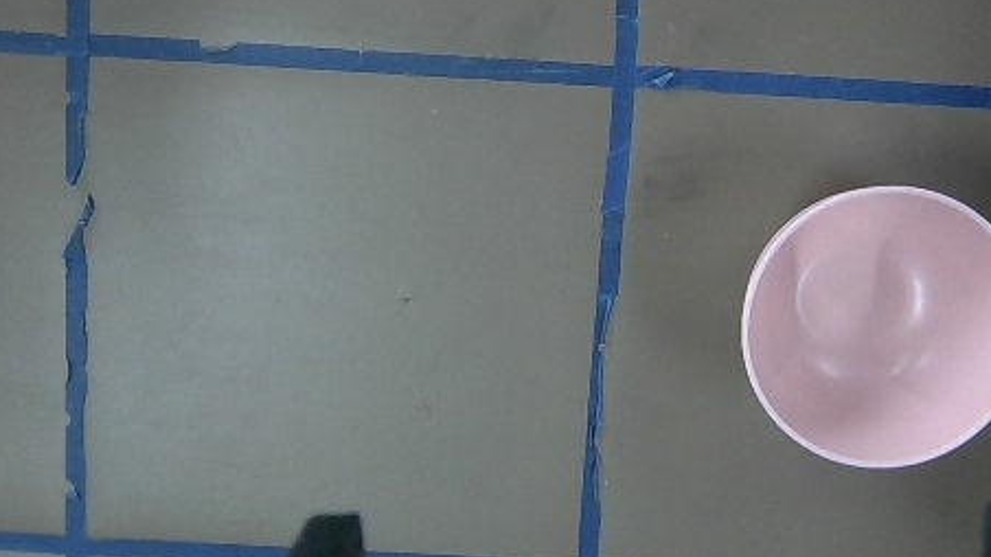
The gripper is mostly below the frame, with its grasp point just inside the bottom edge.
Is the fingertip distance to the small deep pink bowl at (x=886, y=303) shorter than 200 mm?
nope
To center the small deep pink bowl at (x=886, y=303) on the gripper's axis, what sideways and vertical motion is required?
121 mm to the right; 38 mm down
